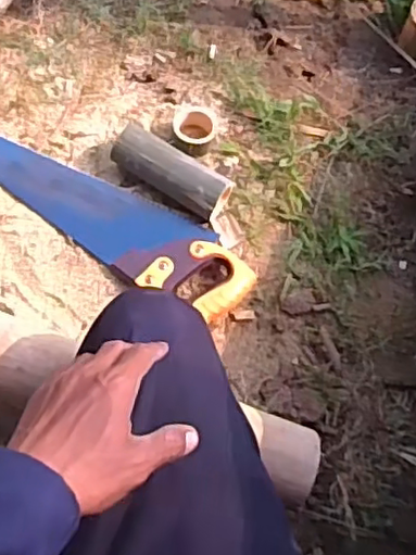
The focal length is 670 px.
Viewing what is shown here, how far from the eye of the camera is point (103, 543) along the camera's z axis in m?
0.541

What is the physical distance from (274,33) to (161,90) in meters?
0.218

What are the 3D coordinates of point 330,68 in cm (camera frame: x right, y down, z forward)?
(19.5, -33.4, 104.8)

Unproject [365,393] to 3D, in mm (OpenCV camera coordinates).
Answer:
(195, 139, 889)

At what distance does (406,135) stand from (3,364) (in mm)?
656

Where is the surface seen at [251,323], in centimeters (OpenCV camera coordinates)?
(5.4, 5.4, 89.9)

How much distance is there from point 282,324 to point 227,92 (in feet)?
1.175

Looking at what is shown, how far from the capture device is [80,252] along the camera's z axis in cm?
87.9

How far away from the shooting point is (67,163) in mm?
933

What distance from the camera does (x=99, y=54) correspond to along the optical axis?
3.327 ft

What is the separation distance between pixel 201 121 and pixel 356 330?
0.355 m

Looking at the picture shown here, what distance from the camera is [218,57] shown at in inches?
40.42

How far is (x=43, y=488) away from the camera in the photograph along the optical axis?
1.316 feet

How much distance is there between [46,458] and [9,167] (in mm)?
590

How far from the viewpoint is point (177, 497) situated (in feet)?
1.786

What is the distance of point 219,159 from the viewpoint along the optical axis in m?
0.967

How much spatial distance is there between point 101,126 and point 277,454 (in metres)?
0.507

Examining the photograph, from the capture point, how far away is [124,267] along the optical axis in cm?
86.9
